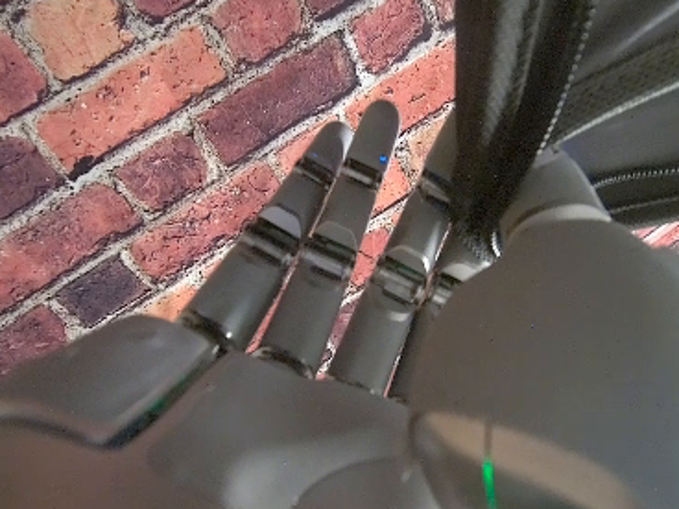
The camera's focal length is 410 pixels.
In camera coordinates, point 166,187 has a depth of 0.500m.
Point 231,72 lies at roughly 0.477m from the camera.
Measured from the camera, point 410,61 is 0.500m away.
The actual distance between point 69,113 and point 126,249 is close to 0.140m.
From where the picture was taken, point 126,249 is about 0.513m away.
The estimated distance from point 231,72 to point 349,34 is 0.137m.
